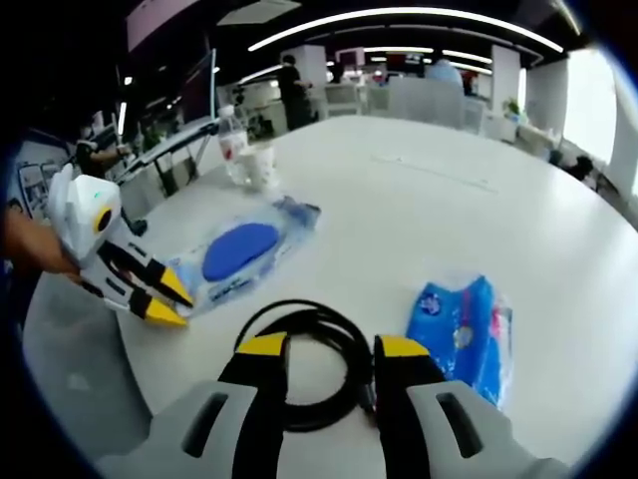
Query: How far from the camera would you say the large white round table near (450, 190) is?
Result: 32.4 cm, roughly.
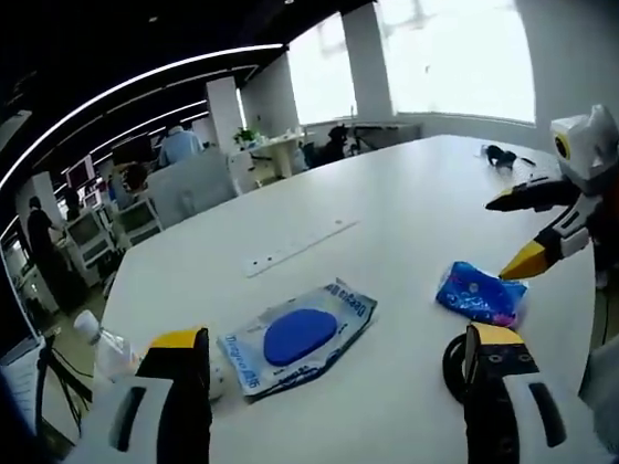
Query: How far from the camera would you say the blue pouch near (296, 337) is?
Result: 29.6 cm, roughly.
